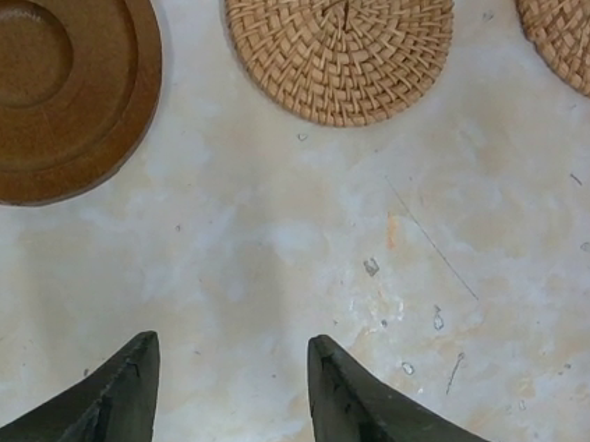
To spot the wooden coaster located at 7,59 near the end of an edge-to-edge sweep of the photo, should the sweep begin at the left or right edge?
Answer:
right
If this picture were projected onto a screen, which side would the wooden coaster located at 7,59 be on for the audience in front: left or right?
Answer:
left
